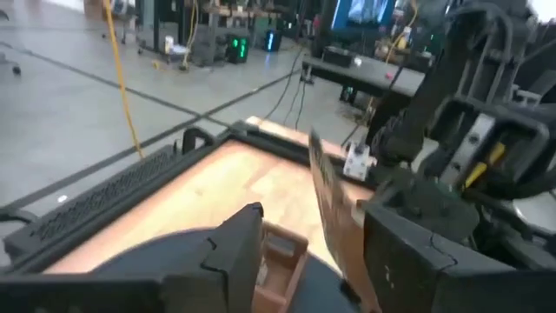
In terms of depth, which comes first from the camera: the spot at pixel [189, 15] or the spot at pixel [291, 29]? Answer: spot at pixel [189, 15]
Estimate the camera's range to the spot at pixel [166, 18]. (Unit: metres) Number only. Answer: 4.05
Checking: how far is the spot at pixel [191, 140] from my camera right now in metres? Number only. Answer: 0.62
